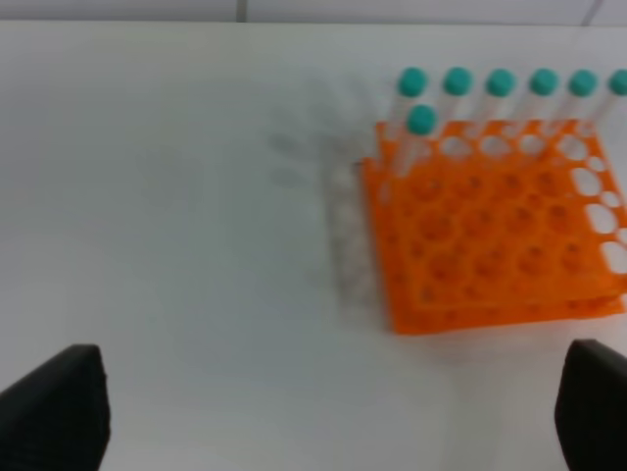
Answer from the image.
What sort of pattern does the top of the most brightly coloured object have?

It has rows of round holes across its top.

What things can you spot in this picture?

Orange rack, capped tubes, pale tabletop, black gripper tips

Does the surface at x=246, y=441 or the surface at x=58, y=149 sit farther from the camera?

The surface at x=58, y=149 lies farther out.

Range to the white table near x=175, y=244?

It's 464 millimeters away.

distance camera the rack near x=490, y=244

I'd estimate 468 millimeters.

I'm wondering how far the surface at x=174, y=195 is from the surface at x=247, y=219.

approx 62 millimeters

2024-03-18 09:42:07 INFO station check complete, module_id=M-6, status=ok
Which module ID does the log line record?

The log line records module ID M-6.

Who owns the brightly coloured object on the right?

Can't tell from the photo

